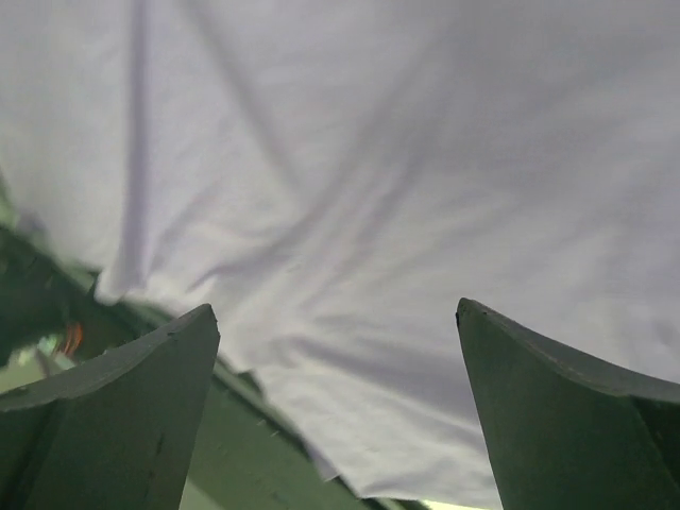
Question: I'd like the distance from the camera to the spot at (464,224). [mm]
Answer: roughly 249 mm

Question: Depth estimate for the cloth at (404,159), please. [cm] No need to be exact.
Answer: roughly 25 cm

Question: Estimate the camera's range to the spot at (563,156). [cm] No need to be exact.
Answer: roughly 22 cm

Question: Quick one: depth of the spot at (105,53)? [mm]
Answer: roughly 299 mm

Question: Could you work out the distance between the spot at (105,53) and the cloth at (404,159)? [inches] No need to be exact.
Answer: roughly 9 in

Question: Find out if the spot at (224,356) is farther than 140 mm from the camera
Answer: yes

